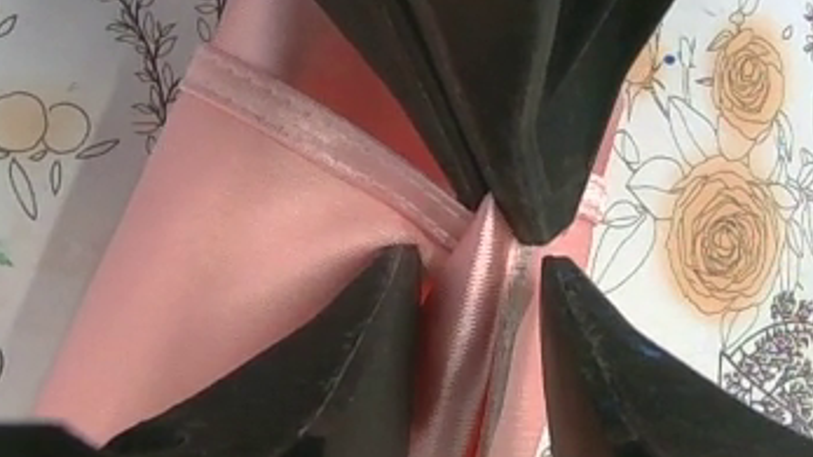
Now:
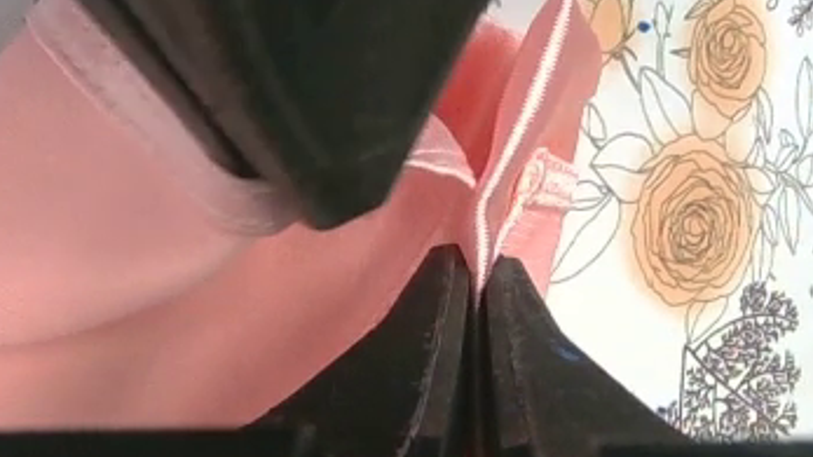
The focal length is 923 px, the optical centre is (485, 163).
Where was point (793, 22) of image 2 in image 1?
[807, 49]
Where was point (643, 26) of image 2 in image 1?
[669, 59]
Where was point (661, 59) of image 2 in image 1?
[687, 88]
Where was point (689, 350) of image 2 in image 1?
[725, 355]
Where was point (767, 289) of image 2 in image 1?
[795, 298]
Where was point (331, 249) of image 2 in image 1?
hidden
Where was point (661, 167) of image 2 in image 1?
[692, 186]
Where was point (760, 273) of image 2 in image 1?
[788, 282]
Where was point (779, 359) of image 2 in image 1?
[810, 364]
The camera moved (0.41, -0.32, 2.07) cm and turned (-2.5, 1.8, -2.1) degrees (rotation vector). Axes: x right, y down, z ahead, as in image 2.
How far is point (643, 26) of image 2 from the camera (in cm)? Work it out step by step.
Same point in image 1: (669, 59)
Lens distortion: small
Without the rotation = (669, 59) rotated by (2.5, -1.8, 2.1) degrees = (644, 25)
Parallax in x = 644 - 643 = 1 px, too small to triangulate
Estimated depth ≈ 20.6 cm
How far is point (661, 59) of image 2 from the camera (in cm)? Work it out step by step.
Same point in image 1: (687, 88)
Lens distortion: small
Without the rotation = (687, 88) rotated by (2.5, -1.8, 2.1) degrees = (661, 55)
Parallax in y = 55 - 59 = -4 px, too small to triangulate
Estimated depth ≈ 21.0 cm
